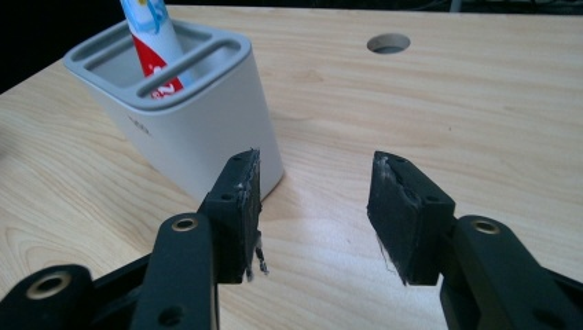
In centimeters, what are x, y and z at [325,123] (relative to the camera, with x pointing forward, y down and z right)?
(28.4, -4.0, 3.2)

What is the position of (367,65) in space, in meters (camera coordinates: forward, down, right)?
(0.334, -0.111, 0.086)

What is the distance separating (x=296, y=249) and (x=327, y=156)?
0.288ft

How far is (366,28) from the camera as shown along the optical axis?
0.391 m

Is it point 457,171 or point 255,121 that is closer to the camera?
point 255,121

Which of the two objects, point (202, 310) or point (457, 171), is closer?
point (202, 310)

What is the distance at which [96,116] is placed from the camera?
0.376 meters

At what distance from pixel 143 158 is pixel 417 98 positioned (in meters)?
0.276

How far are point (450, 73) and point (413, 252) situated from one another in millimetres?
278

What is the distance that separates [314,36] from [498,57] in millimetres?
215

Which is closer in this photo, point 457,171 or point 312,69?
point 457,171

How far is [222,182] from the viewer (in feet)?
0.276

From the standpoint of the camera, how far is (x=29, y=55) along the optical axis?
0.631 metres

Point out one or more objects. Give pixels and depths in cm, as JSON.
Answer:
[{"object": "tube", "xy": [154, 41], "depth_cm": 18.7}, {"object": "holder", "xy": [184, 129], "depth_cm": 15.8}]

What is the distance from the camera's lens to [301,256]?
20.2 centimetres

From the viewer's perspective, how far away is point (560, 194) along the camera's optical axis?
19.4cm

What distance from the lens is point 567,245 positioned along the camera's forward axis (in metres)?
0.174

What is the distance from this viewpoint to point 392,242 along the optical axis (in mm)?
87
